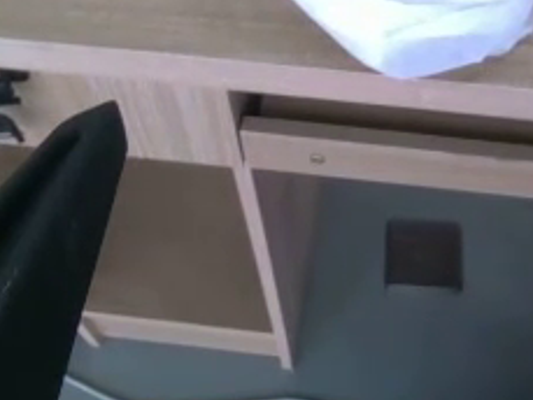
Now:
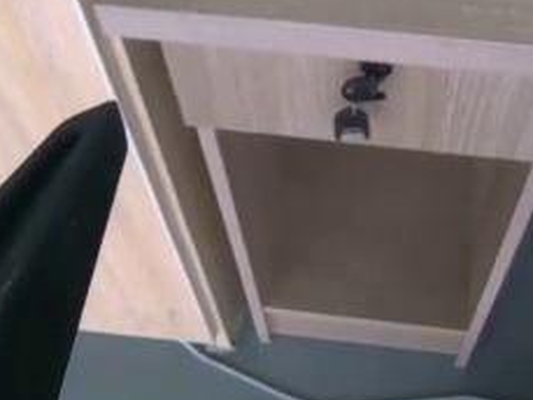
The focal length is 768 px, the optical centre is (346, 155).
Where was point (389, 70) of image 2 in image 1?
[26, 76]
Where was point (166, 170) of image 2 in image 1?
out of view
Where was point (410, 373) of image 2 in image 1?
[239, 375]
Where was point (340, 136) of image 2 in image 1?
out of view
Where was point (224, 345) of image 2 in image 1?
hidden
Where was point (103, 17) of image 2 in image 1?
out of view
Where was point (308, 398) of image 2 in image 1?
out of view
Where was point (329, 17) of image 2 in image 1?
out of view
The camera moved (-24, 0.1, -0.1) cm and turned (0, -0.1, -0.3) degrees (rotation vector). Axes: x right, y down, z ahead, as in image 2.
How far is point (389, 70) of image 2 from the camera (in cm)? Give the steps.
Same point in image 1: (26, 76)
Lens distortion: small
Corrected for the turn = (26, 76) rotated by (0, 0.1, 0.3) degrees = (28, 74)
Parallax in x = 28 - 389 = -361 px
Pixels from centre = 28 - 346 = -318 px
Depth = (focal length * move right - pixels from centre * move ahead) / parallax = (768 * (-24) - (-318) * (-0.1)) / (-361) = (-18432 - 31.8) / (-361) = -18463.8 / (-361) = 51.1 cm
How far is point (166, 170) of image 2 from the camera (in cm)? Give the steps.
Same point in image 1: out of view, so can't triangulate
Depth: about 66.6 cm
